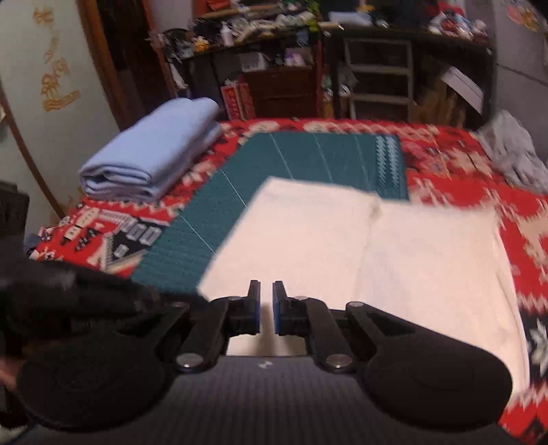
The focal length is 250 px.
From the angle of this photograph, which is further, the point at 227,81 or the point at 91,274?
the point at 227,81

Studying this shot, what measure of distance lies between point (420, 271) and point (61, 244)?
53.8cm

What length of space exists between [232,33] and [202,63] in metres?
0.65

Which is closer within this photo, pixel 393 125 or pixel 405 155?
pixel 405 155

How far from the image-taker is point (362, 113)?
5.183ft

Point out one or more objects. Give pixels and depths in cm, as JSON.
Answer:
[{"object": "pale blue garment", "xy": [151, 154], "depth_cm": 38.1}]

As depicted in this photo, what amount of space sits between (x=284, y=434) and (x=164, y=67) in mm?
2047

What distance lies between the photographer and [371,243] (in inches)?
8.46

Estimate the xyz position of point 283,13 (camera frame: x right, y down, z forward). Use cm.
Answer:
(12.9, -144.3, 128.8)

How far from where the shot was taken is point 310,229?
22.7cm

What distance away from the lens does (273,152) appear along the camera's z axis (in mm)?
435

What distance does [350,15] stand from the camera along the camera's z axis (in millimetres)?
943

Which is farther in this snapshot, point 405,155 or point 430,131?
point 430,131

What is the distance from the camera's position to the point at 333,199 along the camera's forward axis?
9.75 inches

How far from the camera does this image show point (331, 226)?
8.86 inches

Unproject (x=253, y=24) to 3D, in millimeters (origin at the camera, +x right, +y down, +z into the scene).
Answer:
(-72, -1332, 1304)

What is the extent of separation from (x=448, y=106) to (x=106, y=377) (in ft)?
5.25

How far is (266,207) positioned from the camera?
0.855 feet
